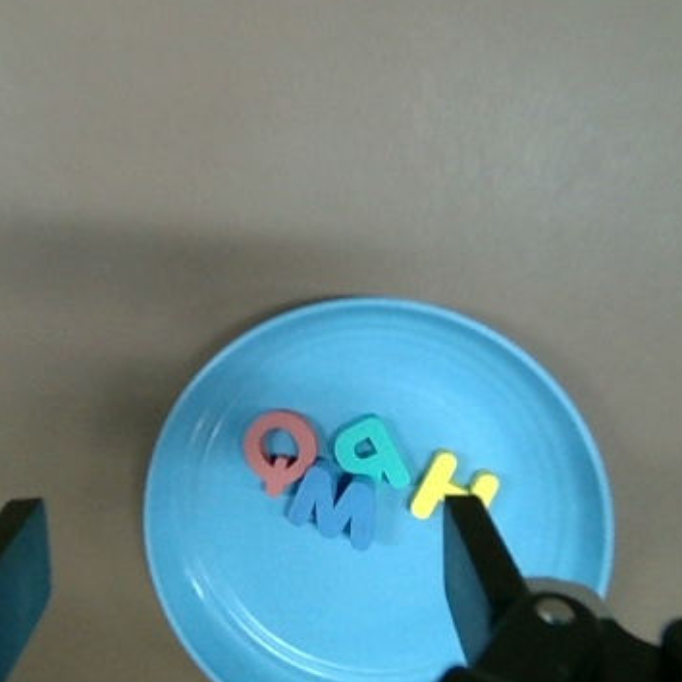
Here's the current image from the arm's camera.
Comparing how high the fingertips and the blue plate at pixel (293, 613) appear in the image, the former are higher.
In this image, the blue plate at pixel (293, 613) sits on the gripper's right.
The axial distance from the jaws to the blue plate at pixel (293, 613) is 16 cm.
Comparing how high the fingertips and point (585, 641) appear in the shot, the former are higher.
